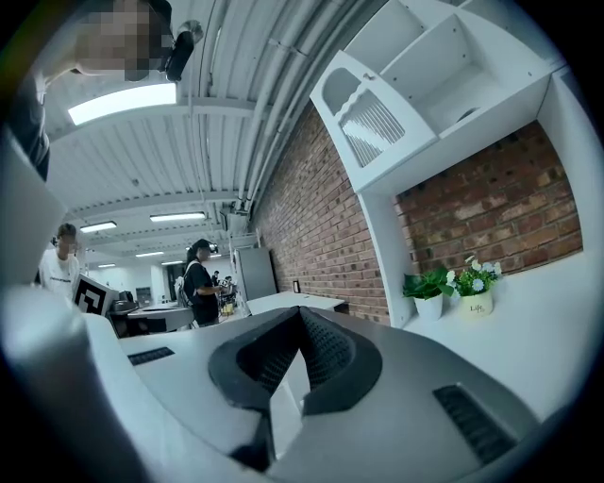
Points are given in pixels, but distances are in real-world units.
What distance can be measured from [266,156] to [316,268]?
1.555 m

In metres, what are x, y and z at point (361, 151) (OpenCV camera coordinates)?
(0.206, -0.301, 0.426)

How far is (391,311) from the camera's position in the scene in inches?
15.54

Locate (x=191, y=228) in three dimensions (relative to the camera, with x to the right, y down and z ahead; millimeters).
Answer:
(-3432, -302, 3747)

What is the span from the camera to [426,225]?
51.0 centimetres

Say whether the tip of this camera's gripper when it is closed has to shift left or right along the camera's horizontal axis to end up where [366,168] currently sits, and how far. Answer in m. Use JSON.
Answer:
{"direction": "right", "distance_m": 0.216}

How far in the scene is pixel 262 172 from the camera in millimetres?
1920

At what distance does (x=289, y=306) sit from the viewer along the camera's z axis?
3.824ft

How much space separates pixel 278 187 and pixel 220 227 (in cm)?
319.9

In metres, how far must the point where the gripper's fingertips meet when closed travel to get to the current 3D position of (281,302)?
1.402

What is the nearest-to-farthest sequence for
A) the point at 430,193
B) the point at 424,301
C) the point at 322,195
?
the point at 424,301 → the point at 430,193 → the point at 322,195

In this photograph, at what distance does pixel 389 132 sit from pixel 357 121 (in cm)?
14.8

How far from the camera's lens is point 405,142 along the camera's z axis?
11.36 inches

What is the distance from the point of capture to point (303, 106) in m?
1.139

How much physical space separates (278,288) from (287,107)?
2.494 meters

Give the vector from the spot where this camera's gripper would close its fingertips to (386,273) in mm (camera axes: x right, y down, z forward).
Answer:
(282, 60, 312)

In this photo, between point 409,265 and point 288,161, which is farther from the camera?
point 288,161

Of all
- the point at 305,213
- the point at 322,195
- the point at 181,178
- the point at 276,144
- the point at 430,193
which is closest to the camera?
the point at 430,193

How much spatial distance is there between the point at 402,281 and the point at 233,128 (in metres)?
2.277

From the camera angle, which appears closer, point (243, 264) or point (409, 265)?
point (409, 265)

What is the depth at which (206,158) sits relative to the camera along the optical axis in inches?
69.50

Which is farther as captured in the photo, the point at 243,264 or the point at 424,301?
the point at 243,264

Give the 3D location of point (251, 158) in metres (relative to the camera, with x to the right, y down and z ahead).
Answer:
(-0.729, -1.161, 1.828)

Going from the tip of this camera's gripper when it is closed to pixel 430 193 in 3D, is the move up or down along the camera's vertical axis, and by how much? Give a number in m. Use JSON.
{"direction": "up", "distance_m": 0.244}

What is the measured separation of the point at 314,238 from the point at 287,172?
0.899 m

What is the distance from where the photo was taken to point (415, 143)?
26.6cm

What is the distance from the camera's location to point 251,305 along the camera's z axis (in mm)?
1462
